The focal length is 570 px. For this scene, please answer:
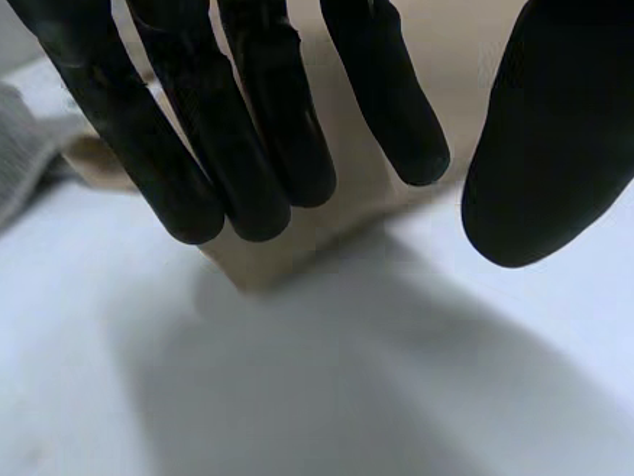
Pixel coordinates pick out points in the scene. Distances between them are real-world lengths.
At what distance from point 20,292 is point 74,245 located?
29 mm

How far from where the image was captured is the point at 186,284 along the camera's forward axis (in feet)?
0.713

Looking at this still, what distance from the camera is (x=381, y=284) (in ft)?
0.638

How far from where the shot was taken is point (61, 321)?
0.218 m

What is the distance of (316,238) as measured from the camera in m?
0.212

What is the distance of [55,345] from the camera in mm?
209

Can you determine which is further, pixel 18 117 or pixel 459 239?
pixel 18 117

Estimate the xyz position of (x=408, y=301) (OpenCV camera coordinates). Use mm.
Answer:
(31, 21, 187)

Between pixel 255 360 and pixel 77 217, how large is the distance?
13.3cm

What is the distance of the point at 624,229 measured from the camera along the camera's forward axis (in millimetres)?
188

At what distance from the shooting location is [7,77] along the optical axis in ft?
2.077

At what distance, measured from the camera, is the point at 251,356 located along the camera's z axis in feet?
0.607

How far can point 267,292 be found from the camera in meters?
0.204

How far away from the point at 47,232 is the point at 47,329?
62 millimetres

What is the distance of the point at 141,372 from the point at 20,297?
78mm

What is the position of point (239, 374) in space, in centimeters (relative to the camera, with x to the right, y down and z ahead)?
(-2.5, 4.3, 18.1)

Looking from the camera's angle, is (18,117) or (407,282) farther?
(18,117)

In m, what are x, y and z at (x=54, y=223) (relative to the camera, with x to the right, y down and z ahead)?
(-0.121, -0.007, 0.267)

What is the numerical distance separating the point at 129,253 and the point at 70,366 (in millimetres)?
56

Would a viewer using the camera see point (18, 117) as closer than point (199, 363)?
No
